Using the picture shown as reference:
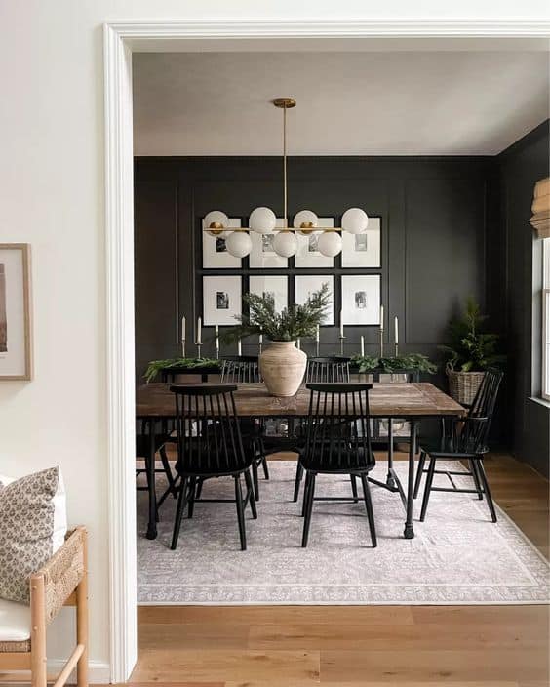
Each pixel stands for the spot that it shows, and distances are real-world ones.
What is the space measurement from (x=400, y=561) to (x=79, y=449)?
1.96 meters

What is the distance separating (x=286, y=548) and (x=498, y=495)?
186 cm

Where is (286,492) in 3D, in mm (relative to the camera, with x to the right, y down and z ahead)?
(82, 1088, 4863)

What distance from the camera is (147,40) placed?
7.76 feet

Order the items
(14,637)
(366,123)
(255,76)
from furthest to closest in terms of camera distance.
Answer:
(366,123), (255,76), (14,637)

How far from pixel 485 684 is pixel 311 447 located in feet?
5.48

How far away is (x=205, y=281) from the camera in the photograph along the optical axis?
6.49 meters

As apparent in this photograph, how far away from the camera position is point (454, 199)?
639 cm

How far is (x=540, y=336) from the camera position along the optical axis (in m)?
5.55

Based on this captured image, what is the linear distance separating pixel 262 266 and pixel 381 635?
4193mm

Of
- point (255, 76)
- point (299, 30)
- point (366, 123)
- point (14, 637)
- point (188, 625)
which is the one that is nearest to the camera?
point (14, 637)

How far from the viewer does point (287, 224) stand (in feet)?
20.4

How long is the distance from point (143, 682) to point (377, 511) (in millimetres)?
2239

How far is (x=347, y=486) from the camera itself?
195 inches

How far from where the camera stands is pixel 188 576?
11.2 feet

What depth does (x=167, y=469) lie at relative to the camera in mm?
4633

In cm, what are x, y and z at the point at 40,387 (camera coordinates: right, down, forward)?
(-86, 16, 245)

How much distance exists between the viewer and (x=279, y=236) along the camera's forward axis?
477 cm

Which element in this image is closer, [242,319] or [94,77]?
[94,77]

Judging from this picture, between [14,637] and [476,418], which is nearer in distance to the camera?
[14,637]

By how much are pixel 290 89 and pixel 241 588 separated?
9.99 ft

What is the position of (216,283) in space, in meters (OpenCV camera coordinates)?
(-0.58, -0.58, 6.48)
